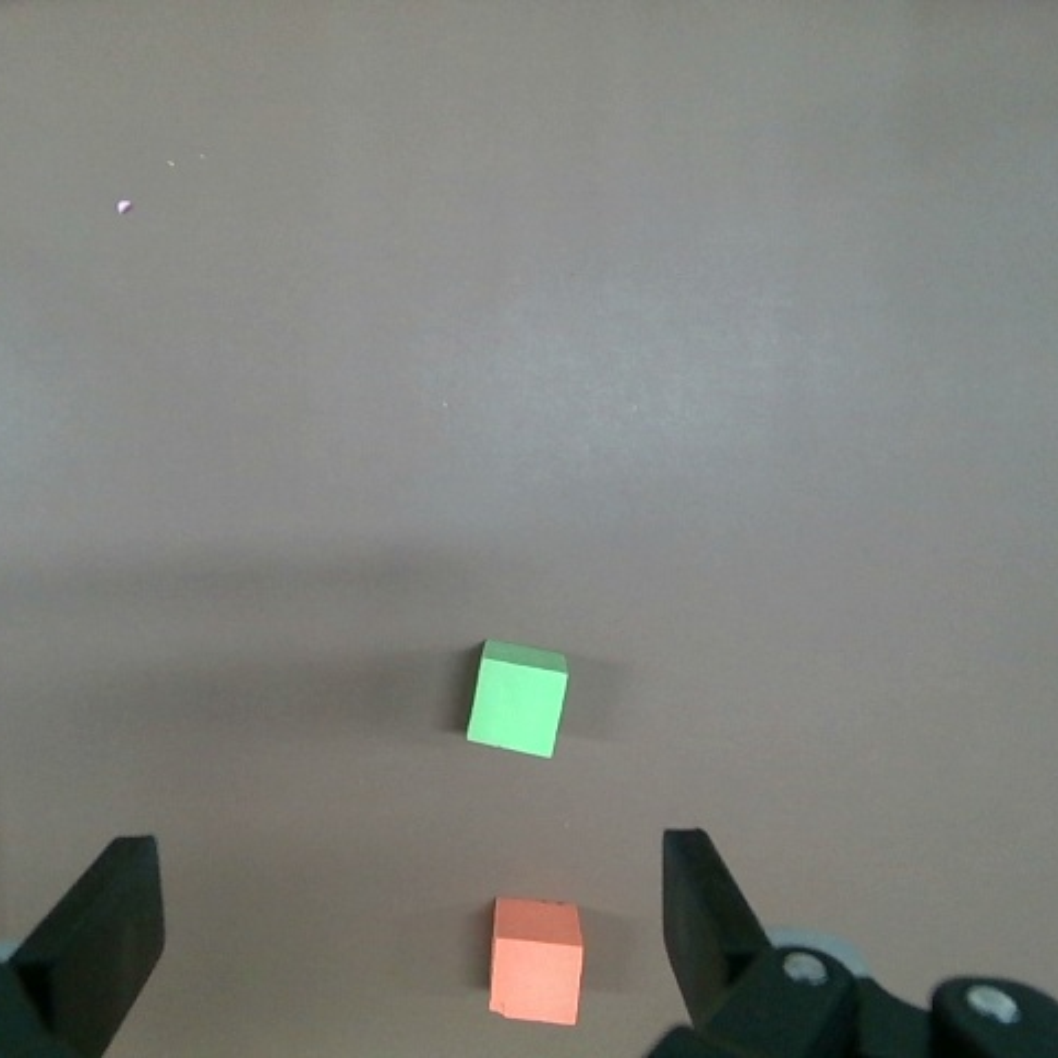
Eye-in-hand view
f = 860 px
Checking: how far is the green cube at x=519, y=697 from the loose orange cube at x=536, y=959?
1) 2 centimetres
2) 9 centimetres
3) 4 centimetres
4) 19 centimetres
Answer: 4
